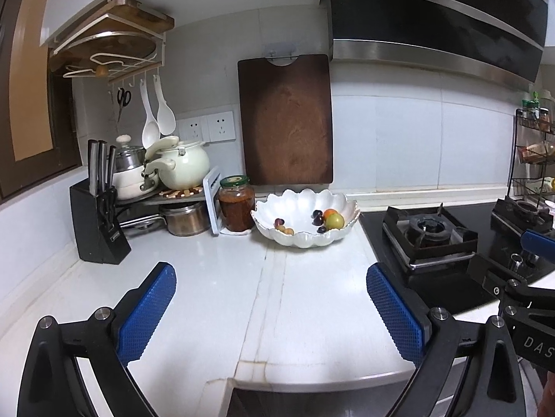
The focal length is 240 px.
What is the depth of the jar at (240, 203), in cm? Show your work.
Actual size: about 9.4 cm
Edge pixels: (219, 203), (254, 203)
Apparent size = 254 - 219 = 35 px
Distance from the camera = focal length * actual size / apparent size = 240 * 9.4 / 35 = 64.5 cm
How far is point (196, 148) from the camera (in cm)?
63.7
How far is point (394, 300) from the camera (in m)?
0.079
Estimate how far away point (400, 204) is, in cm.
71.8
